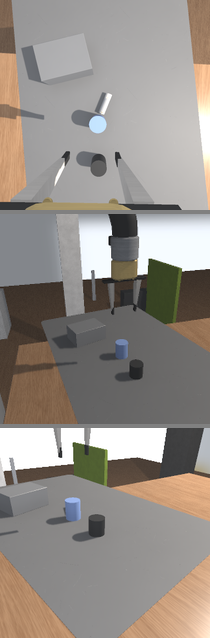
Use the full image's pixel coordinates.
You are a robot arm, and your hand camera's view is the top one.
**Question:** How far left or right should I steer the arm to line up with the box, in cm?
**Answer:** 6.6 to the left

**Question:** Are you pointing at the battery closely enough that the miss is under 3 centimetres? Reply YES or NO.
**Answer:** NO

**Question:** Do you know how far the fingertips are from the cylinder located at (97, 123), in cm? Digits only.
**Answer:** 10.4

